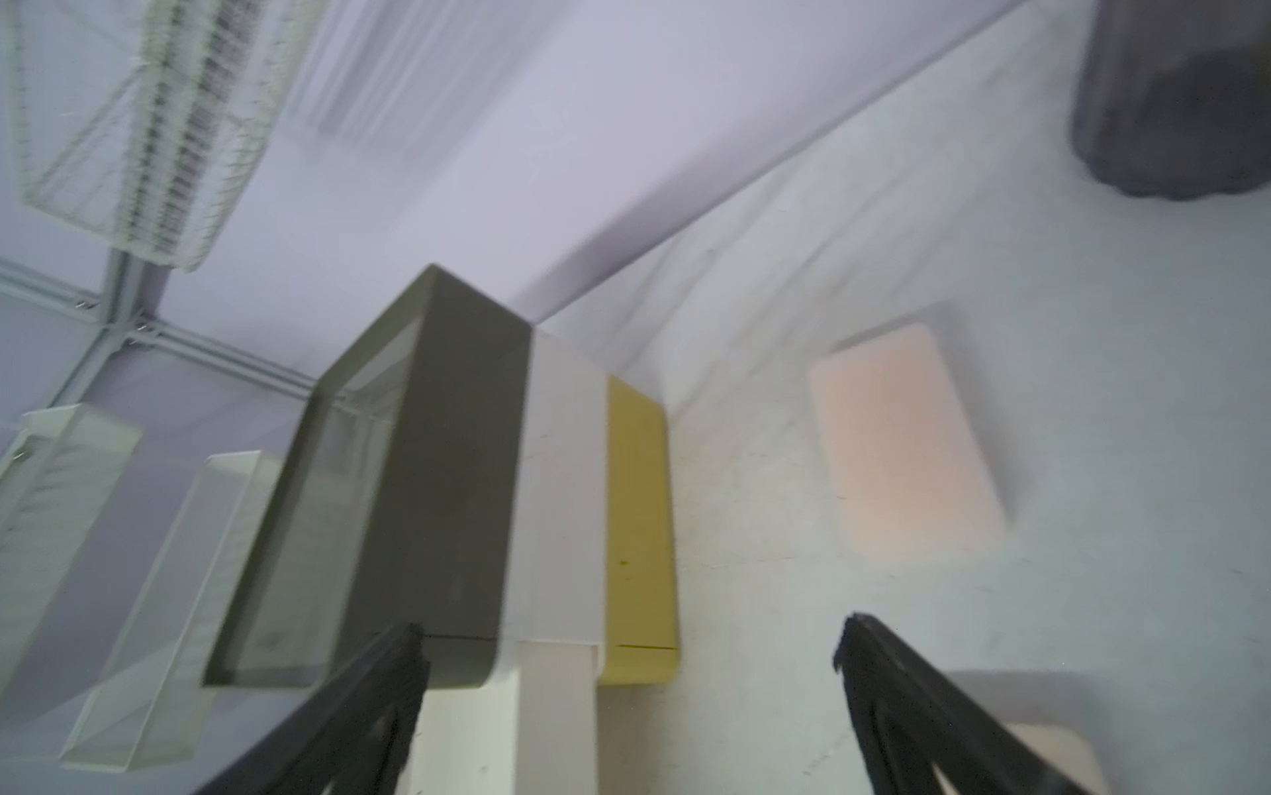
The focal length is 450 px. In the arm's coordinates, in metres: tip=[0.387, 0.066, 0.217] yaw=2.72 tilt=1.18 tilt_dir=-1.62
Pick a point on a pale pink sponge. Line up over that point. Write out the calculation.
Pale pink sponge: pixel (911, 481)
Where the gripper would land: (899, 677)
Offset right in the picture ≈ 0.036 m
Offset up in the picture ≈ 0.079 m
Picture right, in the arm's axes = (cos(yaw), sin(yaw)) = (cos(2.72), sin(2.72)) = (-0.912, 0.409)
Picture up, in the arm's axes = (-sin(yaw), cos(yaw)) = (-0.409, -0.912)
Move = offset right · picture right + offset up · picture up = 0.036 · (-0.912, 0.409) + 0.079 · (-0.409, -0.912) = (-0.065, -0.057) m
New position = tip + move = (0.387, 0.066) + (-0.065, -0.057) = (0.322, 0.009) m
Length of the move = √((-0.065)² + (-0.057)²) = 0.086 m
Lined up already (within 0.02 m)? 0.086 ≥ 0.02, so no
